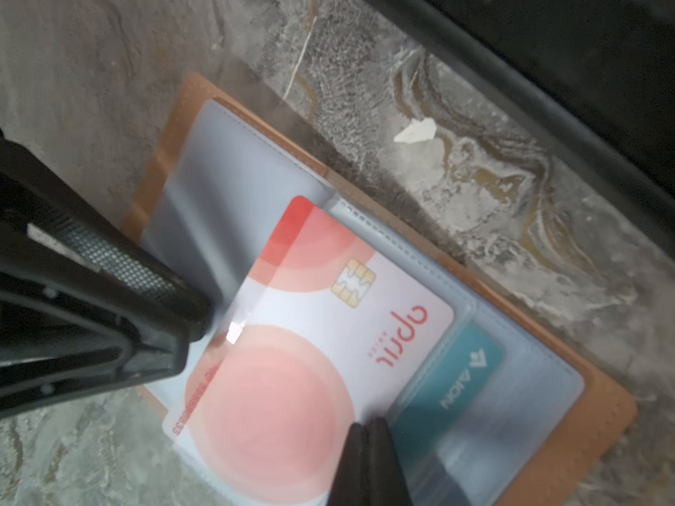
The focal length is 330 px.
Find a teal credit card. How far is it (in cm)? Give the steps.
Pixel: (454, 382)
Edge pixels: (422, 382), (462, 413)
Apparent size = sqrt((462 - 422)**2 + (413 - 382)**2) = 51 px
Physical size ~ 1.3 cm
Distance = focal length * physical size / apparent size = 330 * 1.3 / 51 = 8.4 cm
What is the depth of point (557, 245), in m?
0.09
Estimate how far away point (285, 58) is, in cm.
11.9
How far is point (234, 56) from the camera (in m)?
0.13
